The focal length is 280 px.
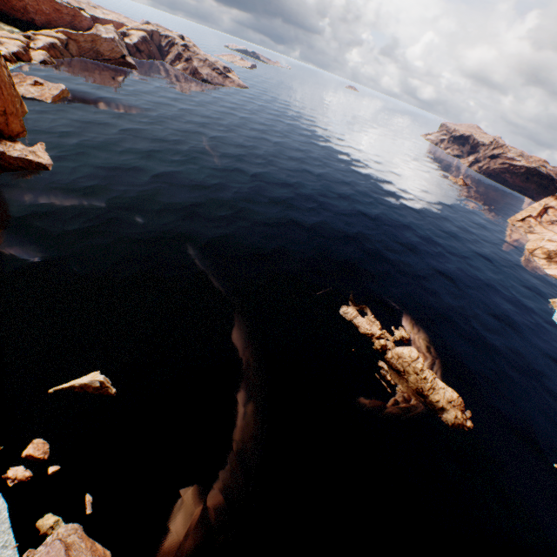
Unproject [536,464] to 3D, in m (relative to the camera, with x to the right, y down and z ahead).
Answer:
(25.70, 18.50, 27.73)

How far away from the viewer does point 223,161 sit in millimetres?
60969

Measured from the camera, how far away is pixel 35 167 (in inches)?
1550

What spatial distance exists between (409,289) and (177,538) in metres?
41.1

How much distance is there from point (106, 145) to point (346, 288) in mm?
49945

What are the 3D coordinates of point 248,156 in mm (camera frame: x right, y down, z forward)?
(-7284, -29664, 67562)

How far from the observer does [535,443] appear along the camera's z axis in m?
29.5

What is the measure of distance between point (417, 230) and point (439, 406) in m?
45.2

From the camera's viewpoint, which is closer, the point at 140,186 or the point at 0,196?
the point at 0,196

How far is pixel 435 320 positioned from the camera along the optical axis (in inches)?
1588

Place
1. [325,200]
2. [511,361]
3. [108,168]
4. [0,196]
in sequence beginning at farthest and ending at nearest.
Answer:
[325,200] > [108,168] > [511,361] > [0,196]

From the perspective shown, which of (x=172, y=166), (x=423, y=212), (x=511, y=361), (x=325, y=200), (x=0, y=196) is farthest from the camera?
(x=423, y=212)

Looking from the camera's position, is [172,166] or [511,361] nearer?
[511,361]

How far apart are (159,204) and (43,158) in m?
18.5

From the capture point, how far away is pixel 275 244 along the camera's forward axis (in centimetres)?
4294

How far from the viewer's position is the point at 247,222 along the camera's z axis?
45500mm

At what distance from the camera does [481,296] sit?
49469 mm

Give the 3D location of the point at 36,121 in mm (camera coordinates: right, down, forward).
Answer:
(-43679, -28309, 50188)

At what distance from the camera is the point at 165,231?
3781 centimetres

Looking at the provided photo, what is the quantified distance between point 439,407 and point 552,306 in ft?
150

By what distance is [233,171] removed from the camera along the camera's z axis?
58812mm

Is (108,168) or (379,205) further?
(379,205)

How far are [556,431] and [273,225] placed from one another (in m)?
44.4
